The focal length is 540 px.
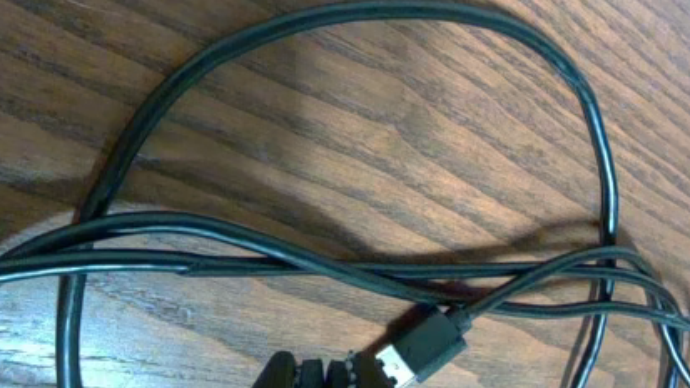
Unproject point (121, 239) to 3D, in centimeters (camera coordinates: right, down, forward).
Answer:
(-4.8, 1.0, 11.5)

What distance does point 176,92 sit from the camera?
111 millimetres

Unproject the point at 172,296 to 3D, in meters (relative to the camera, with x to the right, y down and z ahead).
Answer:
(-0.040, 0.024, 0.124)

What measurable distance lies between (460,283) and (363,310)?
0.113 ft

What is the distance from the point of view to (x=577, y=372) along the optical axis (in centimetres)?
21.2

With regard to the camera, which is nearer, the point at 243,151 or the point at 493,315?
the point at 243,151

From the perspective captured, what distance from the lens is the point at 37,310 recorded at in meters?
0.11

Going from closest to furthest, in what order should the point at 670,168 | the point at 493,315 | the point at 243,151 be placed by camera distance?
1. the point at 243,151
2. the point at 493,315
3. the point at 670,168

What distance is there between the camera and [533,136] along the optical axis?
0.17 meters

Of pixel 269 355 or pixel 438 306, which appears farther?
pixel 438 306

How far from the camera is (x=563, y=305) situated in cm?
19.3

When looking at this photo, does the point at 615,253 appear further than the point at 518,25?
Yes

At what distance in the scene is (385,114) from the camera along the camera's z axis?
0.14m

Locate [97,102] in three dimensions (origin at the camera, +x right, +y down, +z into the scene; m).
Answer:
(-0.049, -0.018, 0.106)

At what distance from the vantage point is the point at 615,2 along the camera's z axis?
16.8cm

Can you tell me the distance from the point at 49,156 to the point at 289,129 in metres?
0.05

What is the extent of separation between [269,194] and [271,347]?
0.136ft

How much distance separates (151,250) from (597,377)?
0.19 m

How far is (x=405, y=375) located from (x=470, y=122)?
0.243 feet

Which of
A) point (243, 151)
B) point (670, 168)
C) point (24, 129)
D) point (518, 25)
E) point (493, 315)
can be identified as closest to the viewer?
point (24, 129)

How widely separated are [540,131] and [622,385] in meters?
0.13

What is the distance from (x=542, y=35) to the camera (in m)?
0.15

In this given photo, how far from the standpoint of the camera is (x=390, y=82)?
0.14 metres
